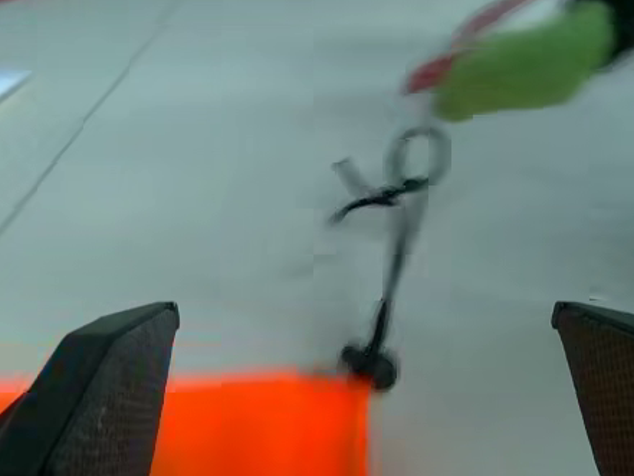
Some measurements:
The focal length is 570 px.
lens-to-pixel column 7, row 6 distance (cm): 45.2
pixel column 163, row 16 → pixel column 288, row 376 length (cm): 33.8
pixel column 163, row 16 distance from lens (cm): 43.4
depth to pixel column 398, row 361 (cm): 20.0
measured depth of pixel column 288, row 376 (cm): 19.5
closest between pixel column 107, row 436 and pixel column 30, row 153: pixel column 107, row 436
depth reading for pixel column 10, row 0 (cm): 46.1
